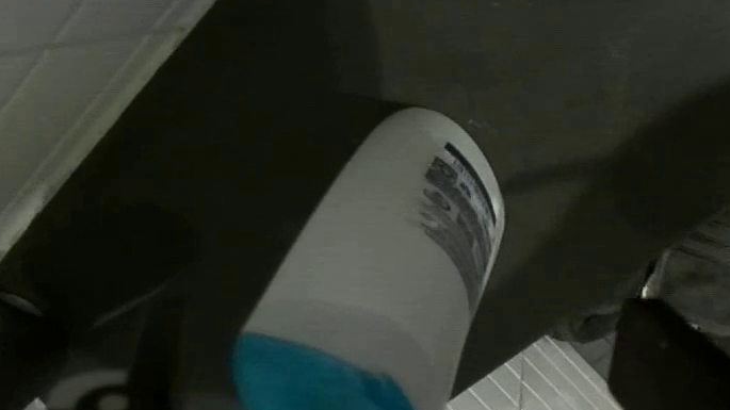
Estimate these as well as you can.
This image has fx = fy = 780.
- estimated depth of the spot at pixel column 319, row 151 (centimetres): 37
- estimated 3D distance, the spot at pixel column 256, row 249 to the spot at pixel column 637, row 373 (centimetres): 26
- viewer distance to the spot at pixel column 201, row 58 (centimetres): 38
